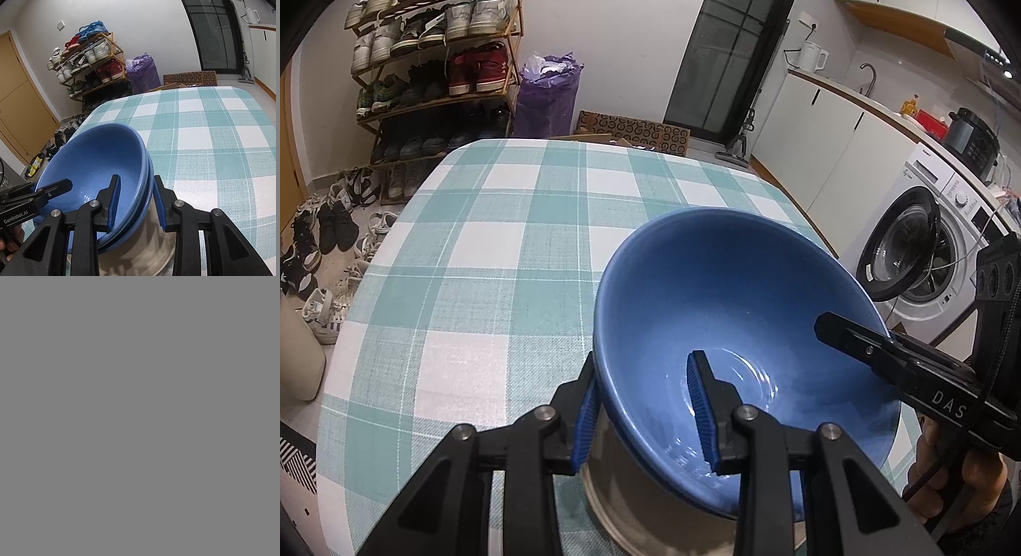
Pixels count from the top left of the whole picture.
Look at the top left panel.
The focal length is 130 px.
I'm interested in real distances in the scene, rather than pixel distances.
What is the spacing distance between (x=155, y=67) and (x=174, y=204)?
3.636 ft

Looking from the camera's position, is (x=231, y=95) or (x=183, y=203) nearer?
(x=183, y=203)

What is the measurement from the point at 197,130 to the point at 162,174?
0.14 m

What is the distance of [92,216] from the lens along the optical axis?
0.07m

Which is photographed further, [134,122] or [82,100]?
[82,100]

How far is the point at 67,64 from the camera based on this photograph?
3.145 ft

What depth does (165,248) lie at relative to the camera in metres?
0.12

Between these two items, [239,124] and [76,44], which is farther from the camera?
[76,44]

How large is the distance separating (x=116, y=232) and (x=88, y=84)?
124.9 centimetres

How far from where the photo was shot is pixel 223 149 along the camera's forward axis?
0.745 ft

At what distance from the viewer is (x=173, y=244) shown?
0.12 metres

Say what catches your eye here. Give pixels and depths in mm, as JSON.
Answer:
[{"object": "shoe rack", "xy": [91, 63], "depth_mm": 900}, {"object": "pale plate", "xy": [151, 250], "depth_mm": 124}]

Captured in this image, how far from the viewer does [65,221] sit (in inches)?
2.30

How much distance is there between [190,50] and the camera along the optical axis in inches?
34.26

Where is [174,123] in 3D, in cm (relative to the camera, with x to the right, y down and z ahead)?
(9.8, -3.9, 33.8)

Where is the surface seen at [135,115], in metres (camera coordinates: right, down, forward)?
(-0.009, -0.076, 0.435)

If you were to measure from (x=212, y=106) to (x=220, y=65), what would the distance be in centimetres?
164.5

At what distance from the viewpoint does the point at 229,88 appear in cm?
39.7
